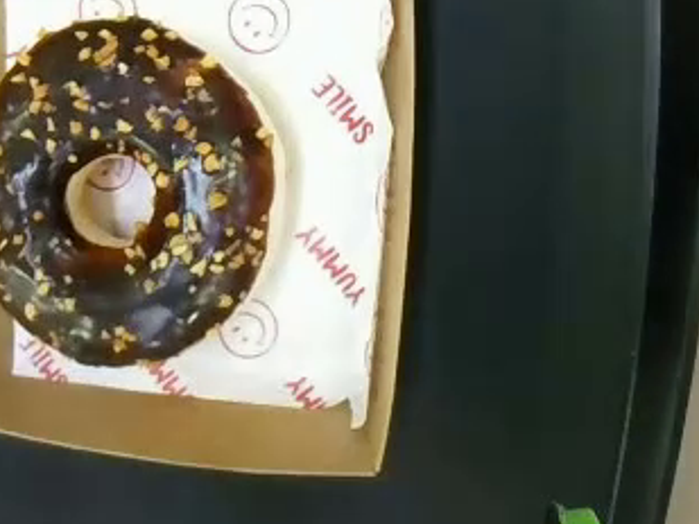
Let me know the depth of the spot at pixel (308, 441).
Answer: 9.2 in
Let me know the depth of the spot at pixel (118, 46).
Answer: 7.6 in
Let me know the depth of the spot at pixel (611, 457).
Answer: 9.2 in
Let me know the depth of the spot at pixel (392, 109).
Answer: 8.6 in
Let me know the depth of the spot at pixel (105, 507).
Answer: 10.3 in
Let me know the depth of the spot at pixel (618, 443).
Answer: 9.2 in
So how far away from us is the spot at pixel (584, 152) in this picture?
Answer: 8.6 in
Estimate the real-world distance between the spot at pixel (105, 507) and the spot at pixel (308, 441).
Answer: 3.2 in
